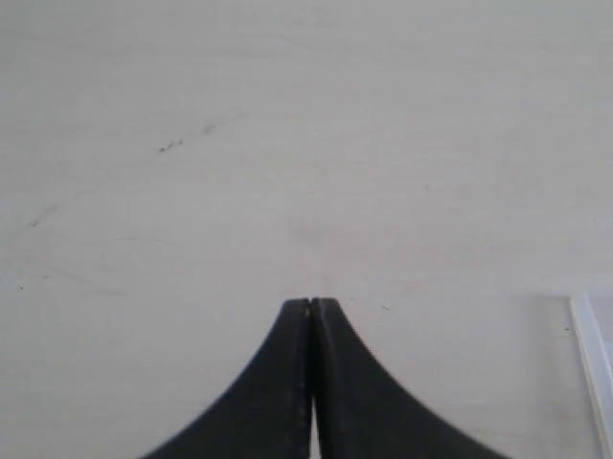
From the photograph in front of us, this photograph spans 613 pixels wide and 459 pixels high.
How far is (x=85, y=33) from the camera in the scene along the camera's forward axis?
30.7cm

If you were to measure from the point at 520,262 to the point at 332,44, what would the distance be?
0.178 m

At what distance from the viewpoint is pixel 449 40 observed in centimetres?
31.8

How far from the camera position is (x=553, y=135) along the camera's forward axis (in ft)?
0.946

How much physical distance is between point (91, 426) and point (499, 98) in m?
0.287

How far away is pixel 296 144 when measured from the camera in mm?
278

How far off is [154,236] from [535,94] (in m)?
0.248

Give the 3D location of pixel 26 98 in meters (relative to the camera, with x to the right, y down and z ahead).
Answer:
(-0.166, -0.065, 0.284)

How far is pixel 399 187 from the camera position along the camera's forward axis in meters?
0.269

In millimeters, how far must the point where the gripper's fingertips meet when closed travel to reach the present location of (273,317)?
118

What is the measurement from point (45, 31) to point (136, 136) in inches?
4.12

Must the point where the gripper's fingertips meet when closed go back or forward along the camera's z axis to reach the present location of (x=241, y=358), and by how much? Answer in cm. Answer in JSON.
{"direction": "forward", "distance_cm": 10.6}

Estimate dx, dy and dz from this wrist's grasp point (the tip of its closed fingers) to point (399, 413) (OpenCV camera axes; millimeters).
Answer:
(12, -2, -51)

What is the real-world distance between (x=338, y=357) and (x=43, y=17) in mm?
324

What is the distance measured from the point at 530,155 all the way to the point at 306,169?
133 mm

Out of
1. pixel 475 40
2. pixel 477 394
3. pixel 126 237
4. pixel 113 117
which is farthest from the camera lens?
pixel 475 40

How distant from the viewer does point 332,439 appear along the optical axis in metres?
0.064

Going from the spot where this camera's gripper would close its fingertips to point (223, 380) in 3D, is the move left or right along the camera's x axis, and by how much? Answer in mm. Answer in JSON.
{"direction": "left", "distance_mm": 40}

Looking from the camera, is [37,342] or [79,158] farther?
[79,158]

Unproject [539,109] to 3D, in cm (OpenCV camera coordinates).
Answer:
(14.6, -6.2, 29.6)

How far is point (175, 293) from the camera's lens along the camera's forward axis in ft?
0.780

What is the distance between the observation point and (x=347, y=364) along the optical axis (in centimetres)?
8.4

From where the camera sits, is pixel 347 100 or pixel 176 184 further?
pixel 347 100

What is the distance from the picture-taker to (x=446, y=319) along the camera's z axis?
238mm

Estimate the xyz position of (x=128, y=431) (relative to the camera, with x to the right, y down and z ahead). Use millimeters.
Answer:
(-78, 99, 211)

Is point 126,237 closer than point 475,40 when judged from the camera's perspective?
Yes

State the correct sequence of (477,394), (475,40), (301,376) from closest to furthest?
(301,376), (477,394), (475,40)
